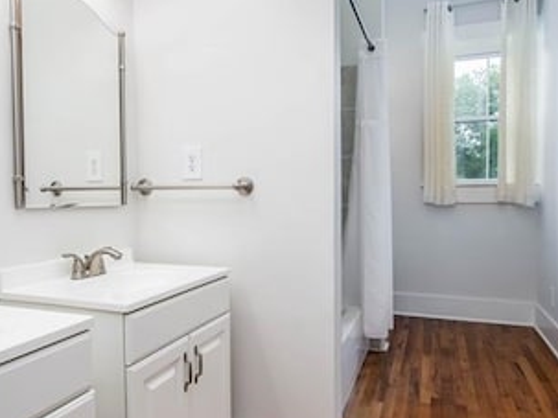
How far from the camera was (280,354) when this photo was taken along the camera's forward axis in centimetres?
177

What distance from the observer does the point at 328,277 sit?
5.57 ft

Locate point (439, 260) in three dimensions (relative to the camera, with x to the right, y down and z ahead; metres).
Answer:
(1.28, 0.42, 3.99)

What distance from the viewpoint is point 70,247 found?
1.59m

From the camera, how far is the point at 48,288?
1.35 metres

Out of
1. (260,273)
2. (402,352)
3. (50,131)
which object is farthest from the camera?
(402,352)

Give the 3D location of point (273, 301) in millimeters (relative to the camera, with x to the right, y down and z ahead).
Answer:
(-29, 340, 1771)

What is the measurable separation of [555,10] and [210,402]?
3.25 meters

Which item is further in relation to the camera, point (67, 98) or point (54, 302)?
point (67, 98)

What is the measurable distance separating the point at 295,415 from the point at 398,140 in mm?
2793

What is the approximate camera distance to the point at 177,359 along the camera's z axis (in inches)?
54.7

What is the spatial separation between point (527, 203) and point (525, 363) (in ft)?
3.94

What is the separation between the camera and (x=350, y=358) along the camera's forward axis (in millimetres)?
2614

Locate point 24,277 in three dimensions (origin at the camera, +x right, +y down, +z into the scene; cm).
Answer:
(-77, 20, 139)

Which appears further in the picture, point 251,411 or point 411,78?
point 411,78

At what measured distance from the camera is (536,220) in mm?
3735

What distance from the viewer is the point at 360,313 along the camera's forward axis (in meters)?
3.09

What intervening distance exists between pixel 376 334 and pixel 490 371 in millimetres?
665

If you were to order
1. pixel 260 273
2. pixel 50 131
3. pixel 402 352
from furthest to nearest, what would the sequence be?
1. pixel 402 352
2. pixel 260 273
3. pixel 50 131

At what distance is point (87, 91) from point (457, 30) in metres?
3.18

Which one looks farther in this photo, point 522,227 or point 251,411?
point 522,227

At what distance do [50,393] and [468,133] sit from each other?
3712 mm

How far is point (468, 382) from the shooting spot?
107 inches
